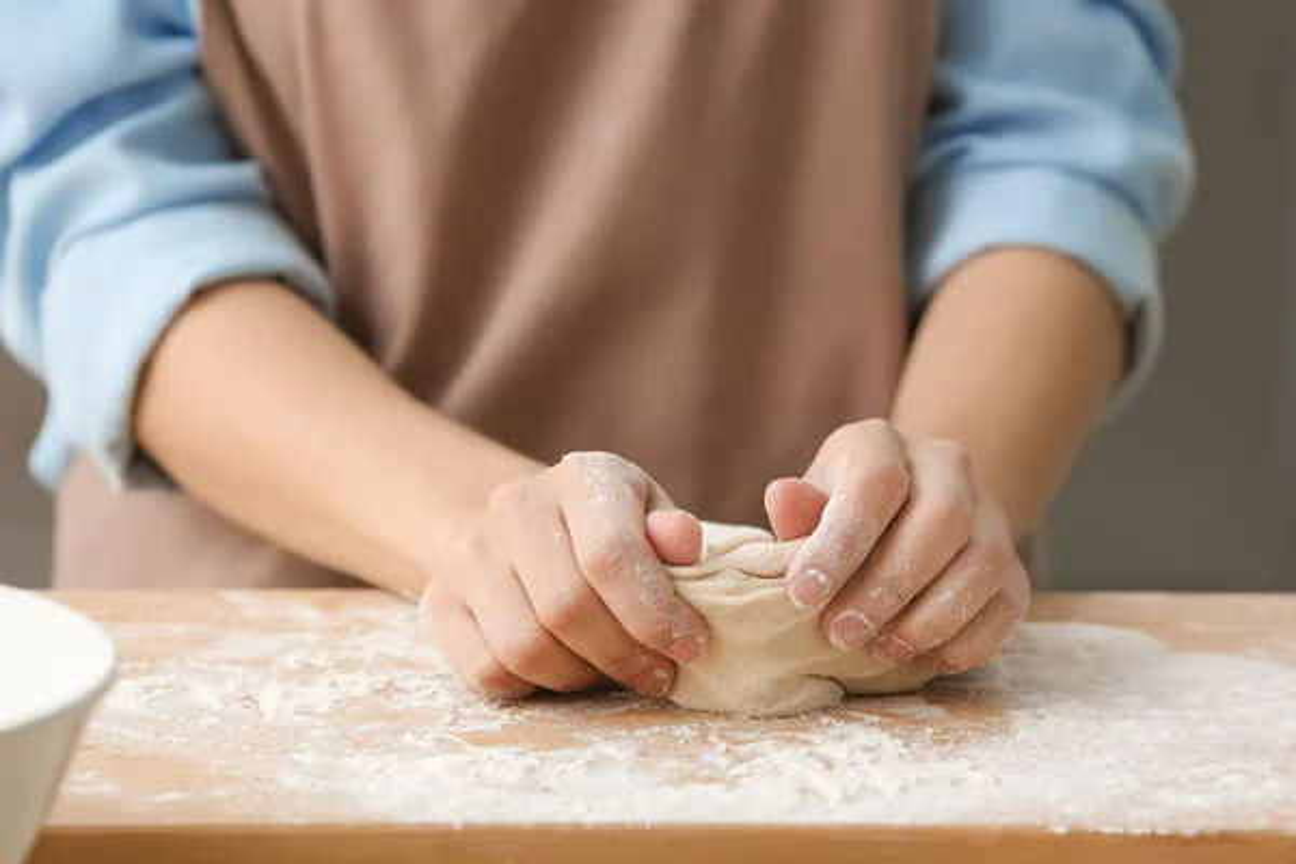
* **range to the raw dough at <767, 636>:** 95.5cm
